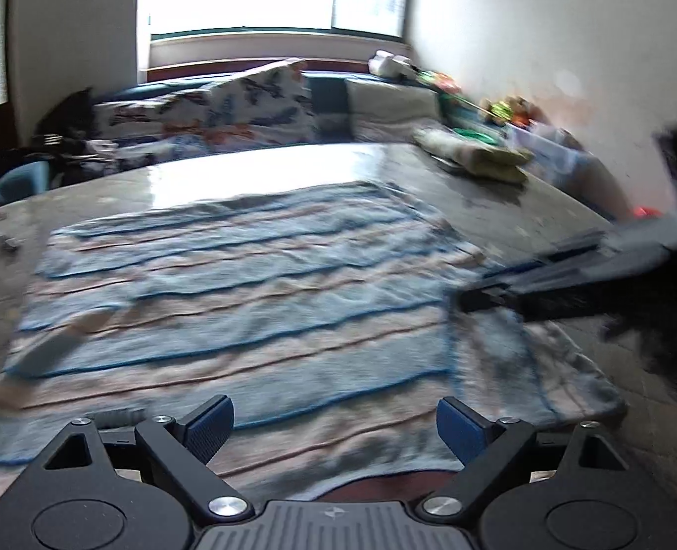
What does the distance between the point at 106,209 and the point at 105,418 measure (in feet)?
1.094

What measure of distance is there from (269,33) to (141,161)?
168.0cm

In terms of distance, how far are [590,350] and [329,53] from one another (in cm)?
306.5

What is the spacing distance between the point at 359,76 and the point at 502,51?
3.316 feet

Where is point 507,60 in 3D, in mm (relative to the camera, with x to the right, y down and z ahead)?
(1121, -1465, 1918)

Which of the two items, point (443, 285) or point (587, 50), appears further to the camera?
point (587, 50)

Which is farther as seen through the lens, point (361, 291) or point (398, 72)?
point (398, 72)

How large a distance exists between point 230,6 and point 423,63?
5.622 feet

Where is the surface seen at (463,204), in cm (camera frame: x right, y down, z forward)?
(17.2, -10.0, 47.3)

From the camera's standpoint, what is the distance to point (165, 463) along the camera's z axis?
6.6cm

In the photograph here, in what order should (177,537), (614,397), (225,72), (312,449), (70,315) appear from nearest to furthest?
(177,537)
(312,449)
(614,397)
(70,315)
(225,72)

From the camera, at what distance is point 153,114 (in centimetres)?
161.0

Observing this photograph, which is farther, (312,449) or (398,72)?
(398,72)

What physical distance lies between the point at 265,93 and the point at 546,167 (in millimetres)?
1570

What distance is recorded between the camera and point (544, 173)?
1.648 metres

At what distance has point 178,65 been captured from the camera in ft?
6.394

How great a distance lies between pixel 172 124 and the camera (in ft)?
5.446

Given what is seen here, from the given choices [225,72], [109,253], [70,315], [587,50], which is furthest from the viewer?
[225,72]

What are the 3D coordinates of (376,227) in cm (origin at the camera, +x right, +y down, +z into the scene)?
(4.0, -5.1, 38.0)

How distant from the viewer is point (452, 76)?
245.7 cm

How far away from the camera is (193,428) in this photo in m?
0.093

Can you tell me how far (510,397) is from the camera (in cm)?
20.6

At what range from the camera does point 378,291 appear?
0.945 ft
